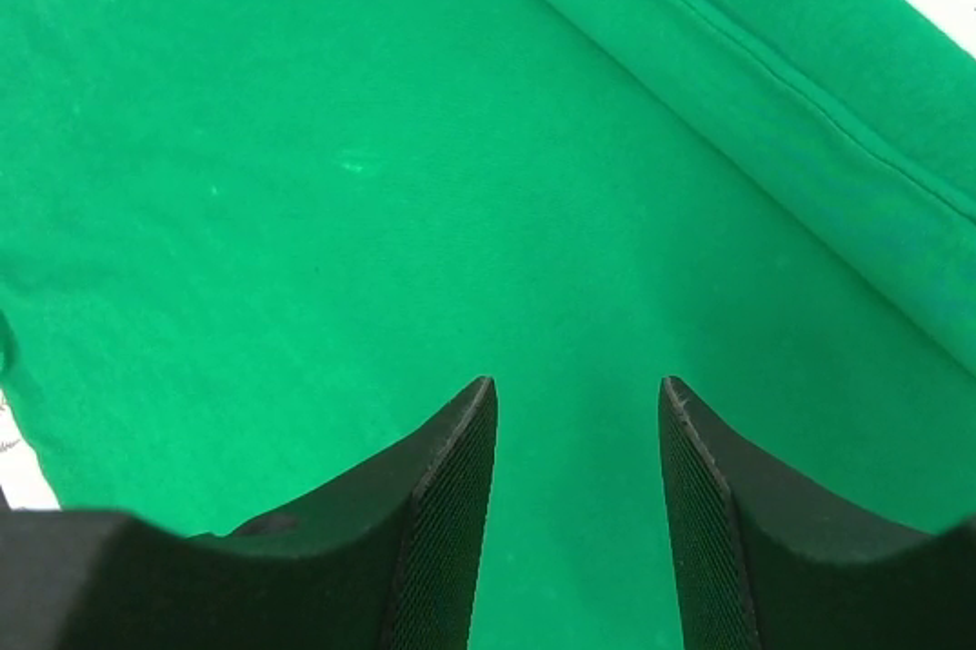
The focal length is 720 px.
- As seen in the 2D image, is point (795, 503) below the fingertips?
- yes
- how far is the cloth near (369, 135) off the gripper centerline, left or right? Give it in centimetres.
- left by 7.5 centimetres
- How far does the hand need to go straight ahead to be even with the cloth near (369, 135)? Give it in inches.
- 5.1 inches
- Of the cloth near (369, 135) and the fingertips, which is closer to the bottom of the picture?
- the fingertips
